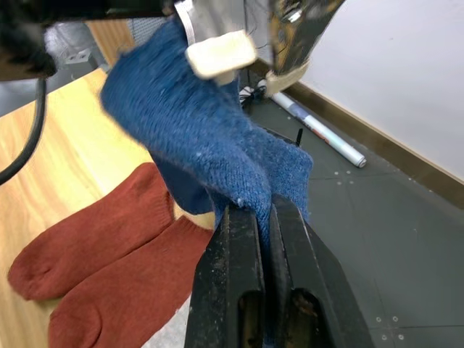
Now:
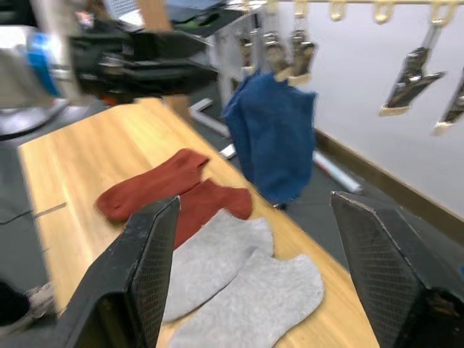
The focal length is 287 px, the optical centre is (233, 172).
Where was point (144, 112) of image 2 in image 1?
[88, 97]
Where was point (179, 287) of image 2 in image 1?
out of view
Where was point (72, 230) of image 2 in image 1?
out of view
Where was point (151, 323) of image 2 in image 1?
on the gripper
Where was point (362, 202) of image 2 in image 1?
on the gripper
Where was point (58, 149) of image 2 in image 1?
out of view
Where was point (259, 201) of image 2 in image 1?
hidden
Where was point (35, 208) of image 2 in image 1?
out of view
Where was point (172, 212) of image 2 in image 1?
on the gripper
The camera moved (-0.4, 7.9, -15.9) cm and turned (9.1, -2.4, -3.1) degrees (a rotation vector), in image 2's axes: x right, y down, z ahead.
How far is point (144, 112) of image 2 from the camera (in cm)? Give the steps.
In image 1: (88, 97)
Lens distortion: small
Corrected for the turn = (88, 97) rotated by (-9.1, 2.4, 3.1) degrees = (110, 138)
Shift in x = 110 - 144 = -34 px
Pixels from centre = 110 - 233 = -123 px
Depth = (focal length × move right - pixels from centre × move ahead) / shift = (287 × (-0.4) - (-123) × (-15.9)) / (-34) = (-114.8 - 1955.7) / (-34) = -2070.5 / (-34) = 60.9 cm
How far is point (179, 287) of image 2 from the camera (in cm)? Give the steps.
In image 1: out of view, so can't triangulate
Estimated depth ≈ 34.3 cm
